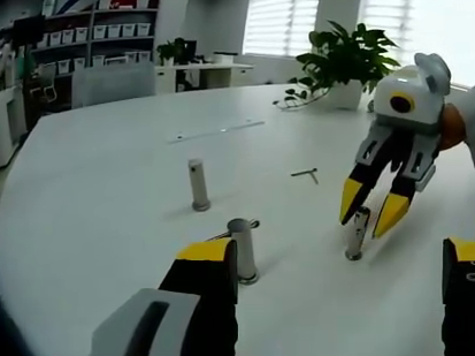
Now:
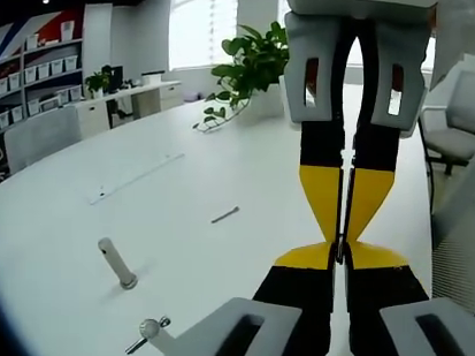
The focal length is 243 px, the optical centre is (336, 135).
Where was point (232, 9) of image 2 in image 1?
[313, 7]
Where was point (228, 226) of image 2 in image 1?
[305, 182]
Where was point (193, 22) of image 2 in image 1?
[272, 13]
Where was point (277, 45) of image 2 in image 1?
[361, 45]
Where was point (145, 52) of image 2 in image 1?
[220, 32]
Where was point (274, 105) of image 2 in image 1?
[351, 99]
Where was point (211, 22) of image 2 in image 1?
[289, 15]
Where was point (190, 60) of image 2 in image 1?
[264, 48]
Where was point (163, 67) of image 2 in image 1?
[237, 50]
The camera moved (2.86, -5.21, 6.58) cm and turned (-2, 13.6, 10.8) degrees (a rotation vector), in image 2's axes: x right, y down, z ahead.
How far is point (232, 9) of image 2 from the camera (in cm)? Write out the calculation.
In image 1: (313, 7)
Lens distortion: too large to triangulate
Depth ~ 268.8 cm
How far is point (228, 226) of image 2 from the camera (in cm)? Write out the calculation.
In image 1: (305, 182)
Lens distortion: too large to triangulate
Depth ~ 30.2 cm
